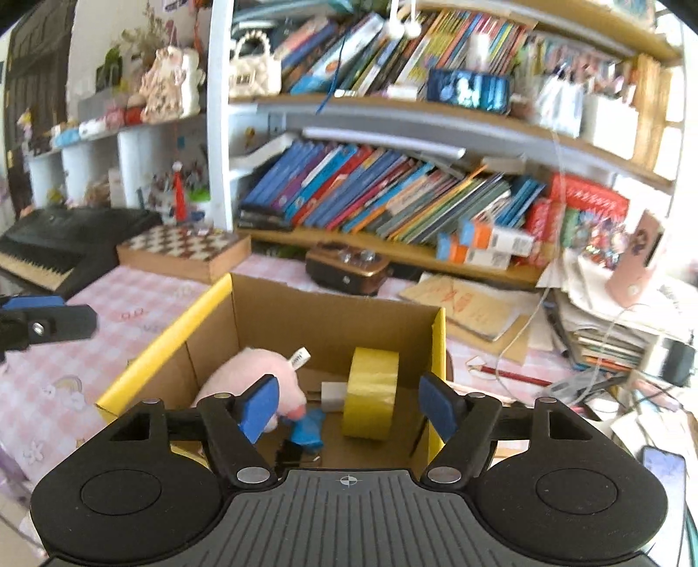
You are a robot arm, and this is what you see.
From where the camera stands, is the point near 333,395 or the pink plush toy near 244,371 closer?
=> pink plush toy
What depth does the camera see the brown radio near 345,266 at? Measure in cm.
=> 52.9
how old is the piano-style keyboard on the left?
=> Can't tell from a photo.
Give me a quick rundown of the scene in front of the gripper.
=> A cluttered table with a checked cloth holds an open cardboard box with a plush toy, a roll of yellow tape and a few small items inside. Behind it are shelves packed with books, with a keyboard instrument and a chessboard box off to the left. The right side is piled with papers, cables and a phone.
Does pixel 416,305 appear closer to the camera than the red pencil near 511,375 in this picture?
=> Yes.
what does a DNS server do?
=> Translates domain names to IP addresses.
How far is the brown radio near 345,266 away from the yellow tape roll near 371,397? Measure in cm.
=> 29.3
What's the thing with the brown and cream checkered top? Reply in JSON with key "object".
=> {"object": "chessboard box"}
